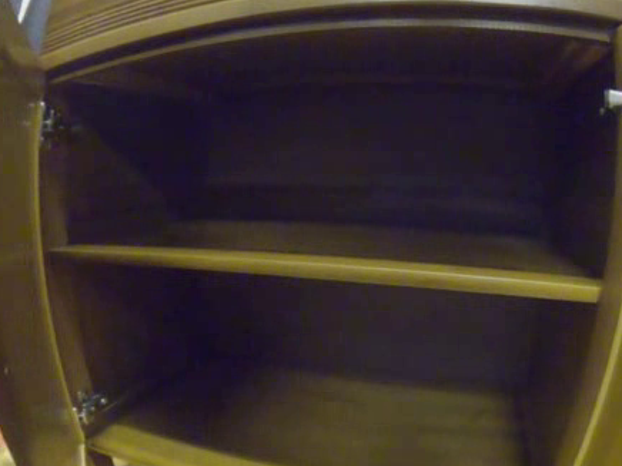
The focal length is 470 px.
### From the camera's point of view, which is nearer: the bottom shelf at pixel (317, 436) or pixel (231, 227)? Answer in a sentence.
The bottom shelf at pixel (317, 436) sits closer.

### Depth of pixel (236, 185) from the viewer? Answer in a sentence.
It's 60.9 cm away.

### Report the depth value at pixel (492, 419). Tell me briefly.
Depth: 46.0 cm.

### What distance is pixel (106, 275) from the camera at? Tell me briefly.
Maybe 48.0 cm.

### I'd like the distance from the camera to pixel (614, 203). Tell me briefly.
25.9 cm, roughly.

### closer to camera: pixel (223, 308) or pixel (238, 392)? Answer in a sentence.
That would be pixel (238, 392).

